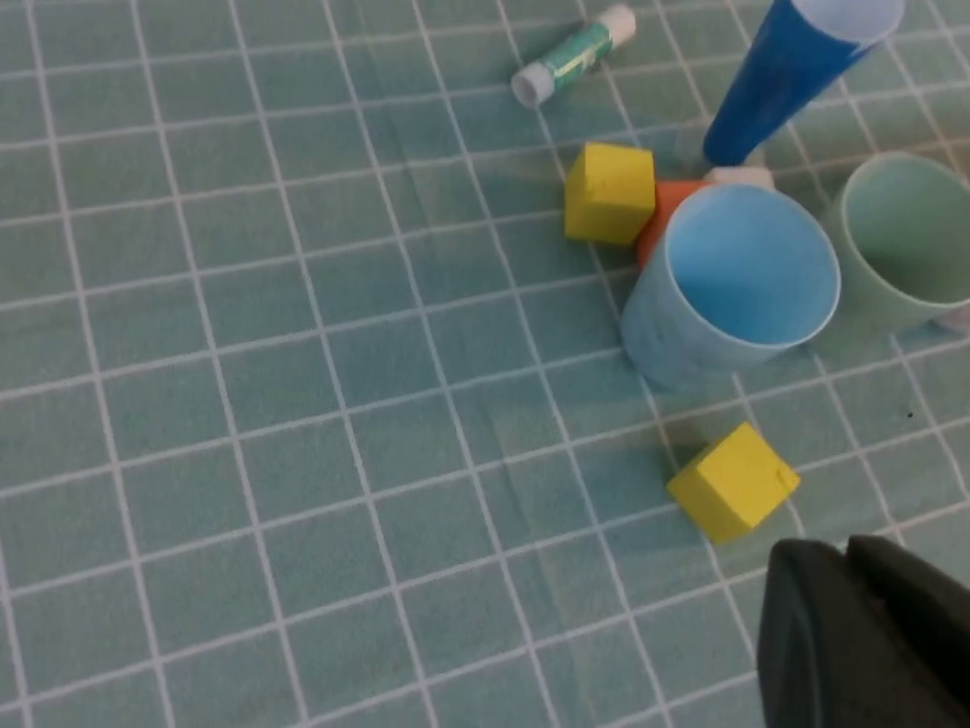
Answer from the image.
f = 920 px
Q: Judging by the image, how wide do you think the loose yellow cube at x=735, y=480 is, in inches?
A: 1.9 in.
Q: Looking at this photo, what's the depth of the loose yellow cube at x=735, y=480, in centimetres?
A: 39.5 cm.
